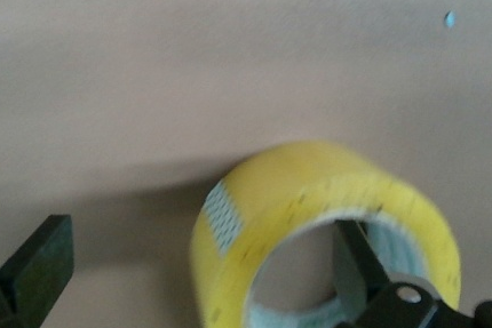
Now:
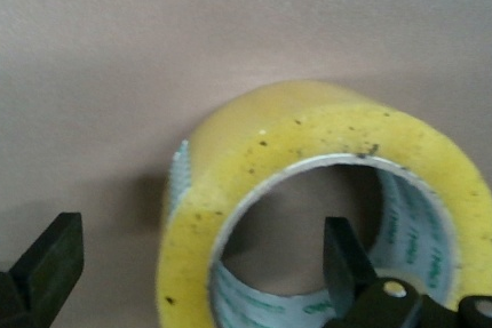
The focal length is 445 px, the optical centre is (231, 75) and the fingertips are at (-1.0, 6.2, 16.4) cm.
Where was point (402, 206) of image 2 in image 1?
[386, 257]
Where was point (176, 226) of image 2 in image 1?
[228, 259]
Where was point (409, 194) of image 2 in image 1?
[394, 247]
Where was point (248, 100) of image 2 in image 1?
[279, 156]
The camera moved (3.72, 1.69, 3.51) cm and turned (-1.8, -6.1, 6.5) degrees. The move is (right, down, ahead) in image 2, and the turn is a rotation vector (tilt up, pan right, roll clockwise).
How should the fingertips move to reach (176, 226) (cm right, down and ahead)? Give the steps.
Match in image 1: (228, 259)
Lens distortion: small
Corrected for the turn = (228, 259) rotated by (1.8, 6.1, -6.5) degrees = (295, 241)
Shift in x = 295 - 176 = 119 px
Pixels from centre = 295 - 231 = 64 px
Depth = (focal length · move right - pixels from centre · move ahead) / shift = (445 · 3.72 - 64 · 3.51) / 119 = (1655.4 - 224.64) / 119 = 1430.76 / 119 = 12.0 cm
Right of the camera = (x - centre x) · depth / focal length = (176 - 231) · 12.0 / 445 = -1.5 cm
Down from the camera = (y - centre y) · depth / focal length = (226 - 75) · 12.0 / 445 = 4.1 cm
Offset = (right, down, depth) - fingertips = (-1.5, 4.1, 12.0) - (-1.0, 6.2, 16.4) = (-0.5, -2.1, -4.4) cm
Between the fingers? no
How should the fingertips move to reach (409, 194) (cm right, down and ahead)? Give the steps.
Match in image 1: (394, 247)
Lens distortion: small
Corrected for the turn = (394, 247) rotated by (1.8, 6.1, -6.5) degrees = (467, 216)
Shift in x = 467 - 409 = 58 px
Pixels from centre = 467 - 231 = 236 px
Depth = (focal length · move right - pixels from centre · move ahead) / shift = (445 · 3.72 - 236 · 3.51) / 58 = (1655.4 - 828.36) / 58 = 827.04 / 58 = 14.3 cm
Right of the camera = (x - centre x) · depth / focal length = (409 - 231) · 14.3 / 445 = 5.7 cm
Down from the camera = (y - centre y) · depth / focal length = (194 - 75) · 14.3 / 445 = 3.8 cm
Offset = (right, down, depth) - fingertips = (5.7, 3.8, 14.3) - (-1.0, 6.2, 16.4) = (6.7, -2.4, -2.1) cm
Between the fingers? no
